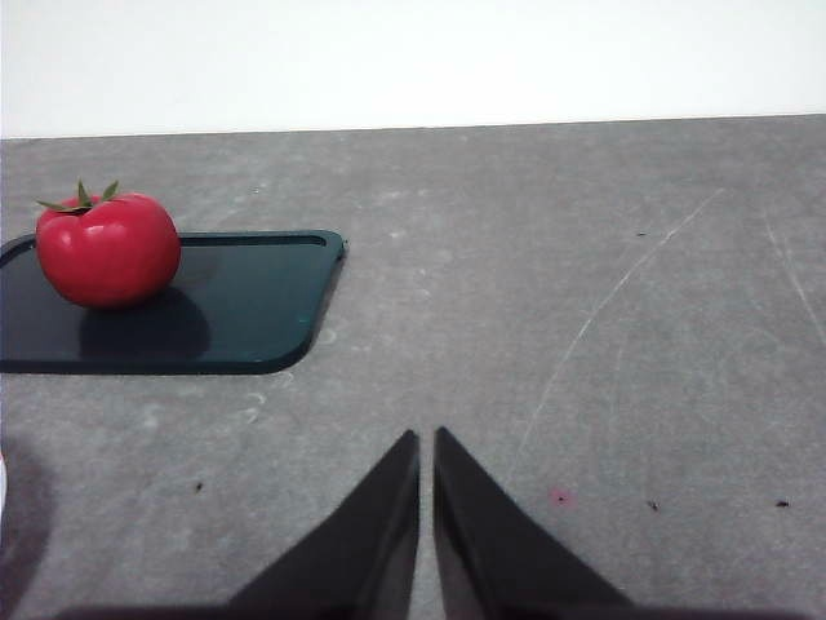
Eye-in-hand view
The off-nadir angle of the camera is 56°.
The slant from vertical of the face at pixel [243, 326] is 89°.
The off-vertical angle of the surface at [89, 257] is 20°.
